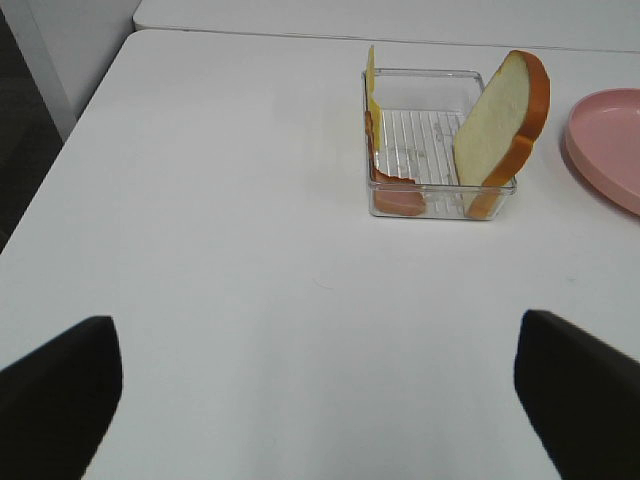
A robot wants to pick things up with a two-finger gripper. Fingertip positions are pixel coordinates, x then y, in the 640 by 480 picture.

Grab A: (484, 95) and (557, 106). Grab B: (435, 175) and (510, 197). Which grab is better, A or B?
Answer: A

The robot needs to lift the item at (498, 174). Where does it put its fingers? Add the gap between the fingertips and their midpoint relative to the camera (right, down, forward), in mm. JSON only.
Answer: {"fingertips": [[481, 78], [551, 99]], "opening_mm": 62, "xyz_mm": [176, -116, 444]}

